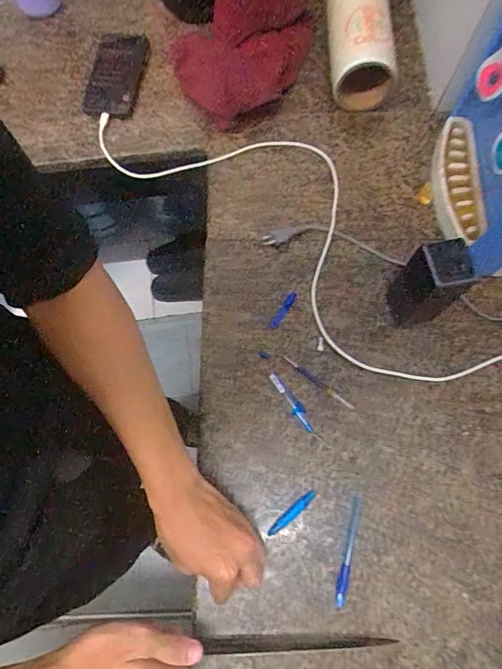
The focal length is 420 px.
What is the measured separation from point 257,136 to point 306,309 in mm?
279

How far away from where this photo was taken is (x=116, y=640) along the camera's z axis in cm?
38.1

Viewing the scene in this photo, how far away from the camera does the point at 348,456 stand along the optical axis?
1.651ft

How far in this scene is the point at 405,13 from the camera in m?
0.712

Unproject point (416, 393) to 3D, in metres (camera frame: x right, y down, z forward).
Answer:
(0.203, 0.072, 0.521)

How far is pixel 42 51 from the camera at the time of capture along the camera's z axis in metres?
0.697

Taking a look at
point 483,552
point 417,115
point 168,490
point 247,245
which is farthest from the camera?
point 417,115

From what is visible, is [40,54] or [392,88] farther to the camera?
[40,54]

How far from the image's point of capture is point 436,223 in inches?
23.04

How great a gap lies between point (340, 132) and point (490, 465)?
50.4cm

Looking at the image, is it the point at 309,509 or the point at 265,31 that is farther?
the point at 265,31

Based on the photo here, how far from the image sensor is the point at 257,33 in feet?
2.351

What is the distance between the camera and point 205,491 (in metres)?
0.429

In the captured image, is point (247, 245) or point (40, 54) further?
point (40, 54)

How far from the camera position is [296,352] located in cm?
54.0

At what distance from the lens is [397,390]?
0.523m

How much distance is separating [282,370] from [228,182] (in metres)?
0.295

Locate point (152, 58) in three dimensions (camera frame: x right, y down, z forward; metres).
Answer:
(-0.162, -0.453, 0.697)

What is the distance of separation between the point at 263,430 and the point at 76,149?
503 mm

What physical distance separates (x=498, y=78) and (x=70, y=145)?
0.579m

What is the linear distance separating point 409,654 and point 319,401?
0.275 m

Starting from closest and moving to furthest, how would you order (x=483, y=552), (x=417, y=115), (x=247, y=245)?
(x=483, y=552)
(x=247, y=245)
(x=417, y=115)

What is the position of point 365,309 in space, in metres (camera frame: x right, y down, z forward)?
(0.150, -0.033, 0.558)
